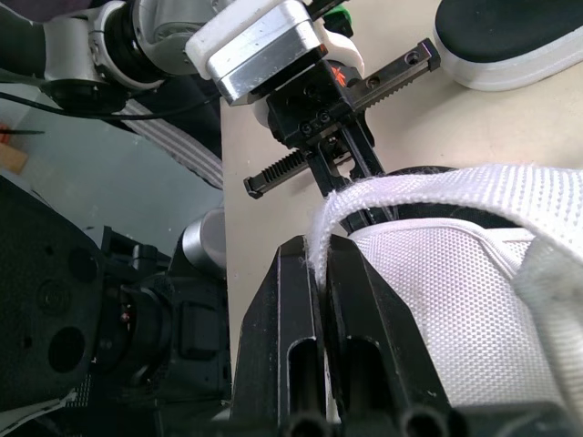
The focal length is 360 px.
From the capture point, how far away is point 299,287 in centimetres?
7.0

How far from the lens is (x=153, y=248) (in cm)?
62.9

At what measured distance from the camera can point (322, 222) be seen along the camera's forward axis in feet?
0.270

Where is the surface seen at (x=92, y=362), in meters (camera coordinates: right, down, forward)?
(-0.151, 0.105, 0.263)

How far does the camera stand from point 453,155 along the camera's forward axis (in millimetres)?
201

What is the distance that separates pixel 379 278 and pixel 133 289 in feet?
1.028

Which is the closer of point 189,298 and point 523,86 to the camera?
point 523,86

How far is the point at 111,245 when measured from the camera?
63.4cm

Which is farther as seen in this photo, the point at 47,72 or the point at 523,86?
the point at 47,72

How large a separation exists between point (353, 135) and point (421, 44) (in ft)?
0.168

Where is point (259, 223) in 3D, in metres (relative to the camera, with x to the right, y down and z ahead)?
(-0.025, 0.001, 0.260)

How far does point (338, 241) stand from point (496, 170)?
0.142ft

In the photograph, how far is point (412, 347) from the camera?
0.201ft

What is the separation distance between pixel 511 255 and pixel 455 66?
0.464ft

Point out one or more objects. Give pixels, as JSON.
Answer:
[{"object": "white strap", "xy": [410, 195]}]

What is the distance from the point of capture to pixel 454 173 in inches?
3.52

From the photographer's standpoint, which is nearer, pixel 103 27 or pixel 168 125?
pixel 103 27

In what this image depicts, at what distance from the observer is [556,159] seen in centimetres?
17.2
